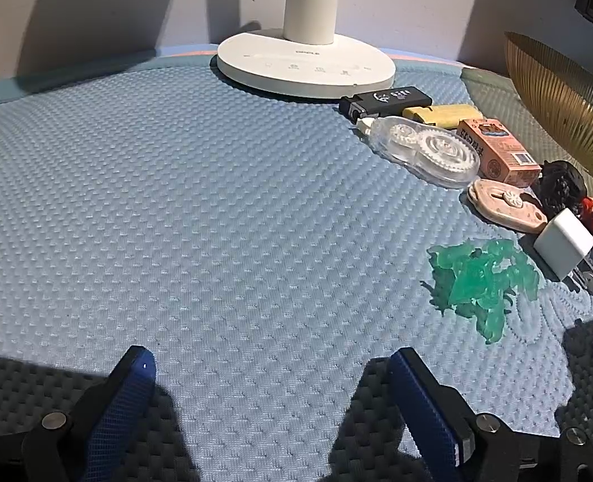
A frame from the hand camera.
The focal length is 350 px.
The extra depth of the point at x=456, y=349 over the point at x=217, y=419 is 24 millimeters.
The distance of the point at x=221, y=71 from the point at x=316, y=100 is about 81 millimeters.
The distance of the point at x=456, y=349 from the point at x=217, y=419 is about 95 millimeters.
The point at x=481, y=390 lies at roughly 113 millimeters from the camera.
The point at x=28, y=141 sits 184 millimeters from the camera.
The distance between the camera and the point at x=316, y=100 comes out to 237 millimeters.
